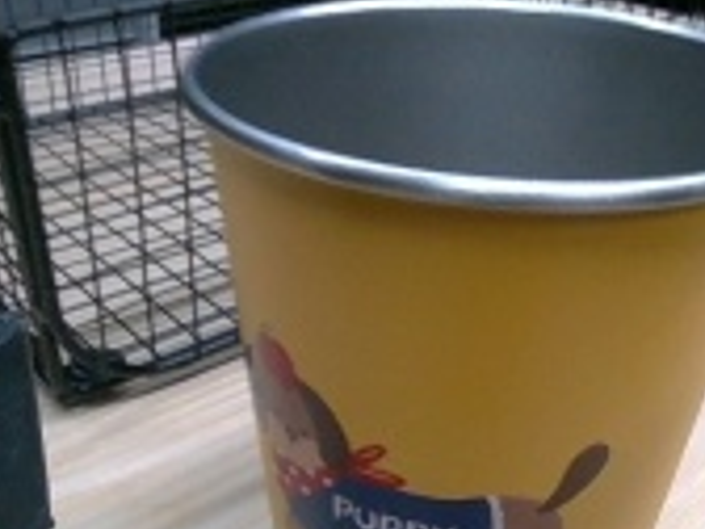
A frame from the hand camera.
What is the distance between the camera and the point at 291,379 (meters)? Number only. 0.120
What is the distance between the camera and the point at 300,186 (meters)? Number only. 0.102
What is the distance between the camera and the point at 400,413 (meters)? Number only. 0.111
